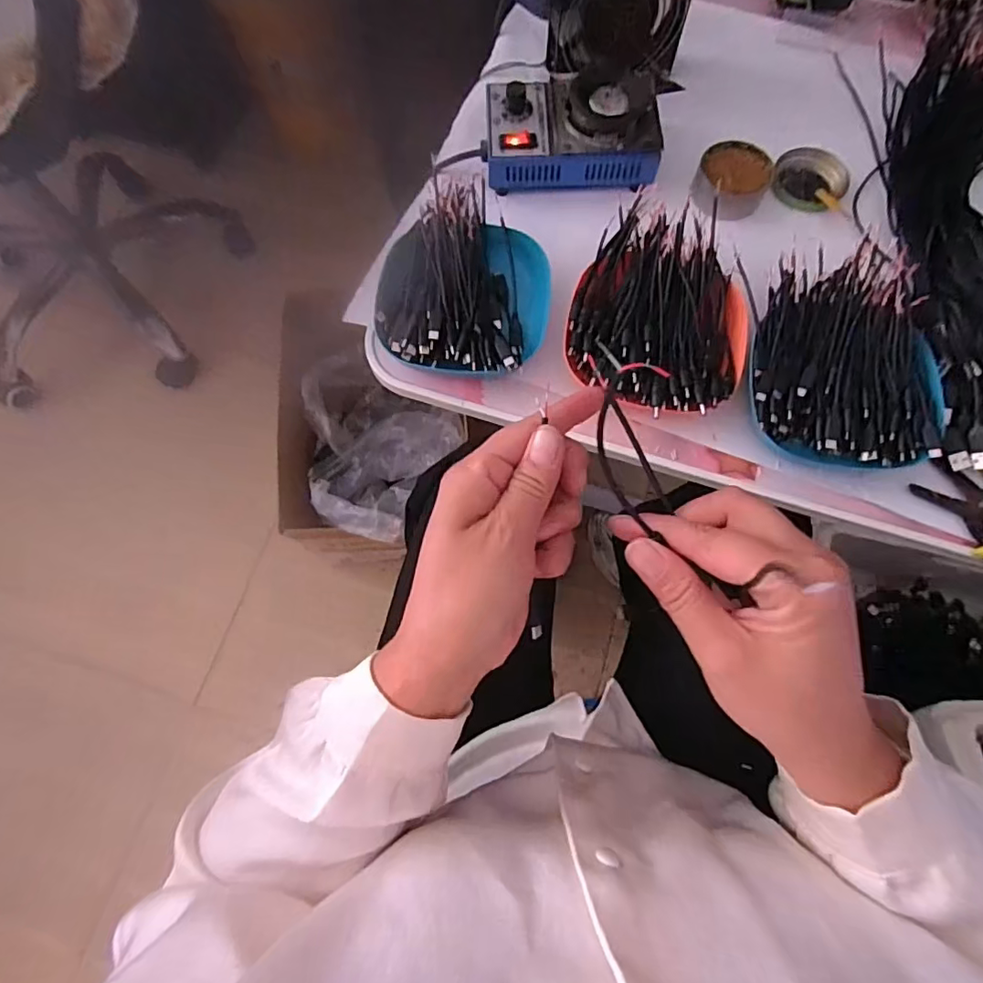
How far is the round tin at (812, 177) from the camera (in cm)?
53.1
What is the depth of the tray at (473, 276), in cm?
46.8
